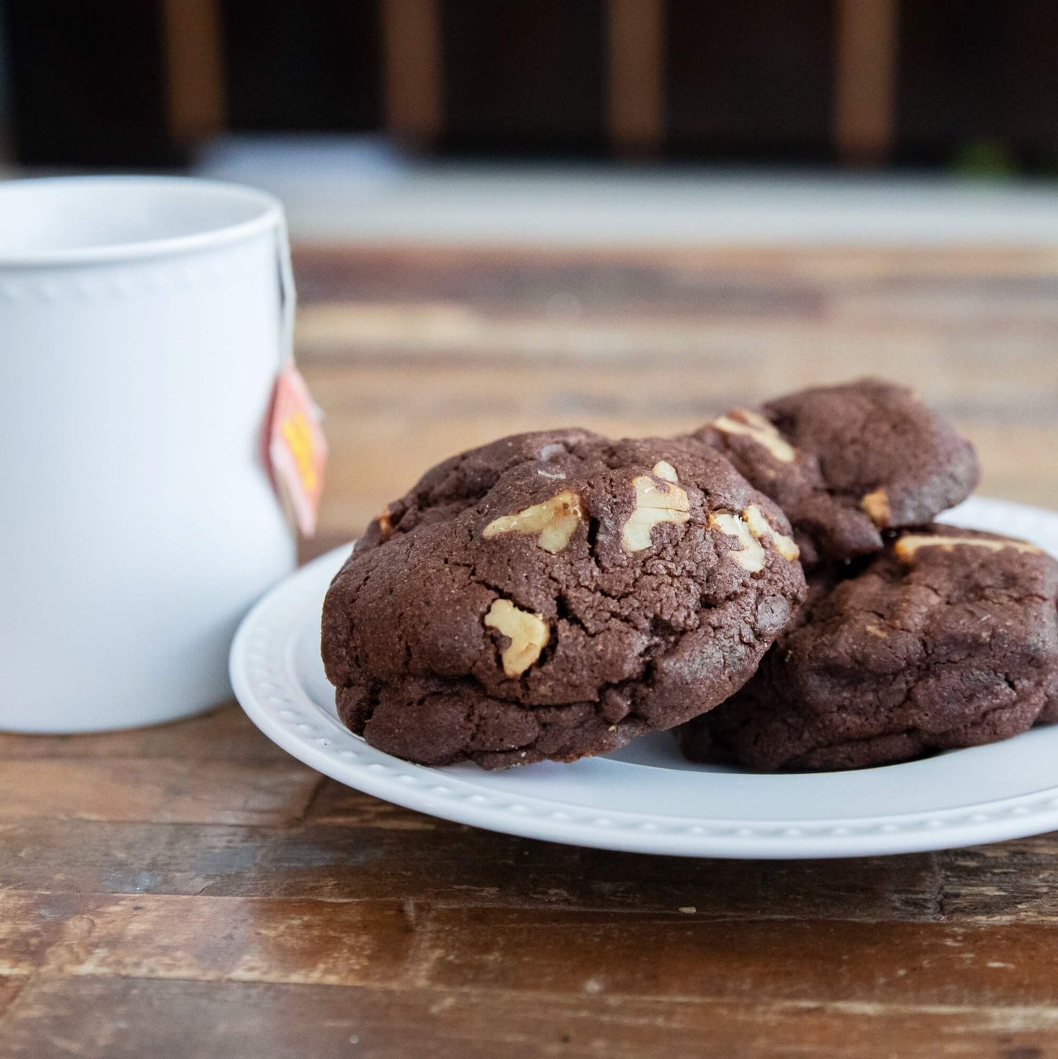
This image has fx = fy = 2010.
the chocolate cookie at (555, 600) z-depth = 293 mm
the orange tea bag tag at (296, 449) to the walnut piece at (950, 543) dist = 118 mm
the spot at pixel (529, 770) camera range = 298 mm
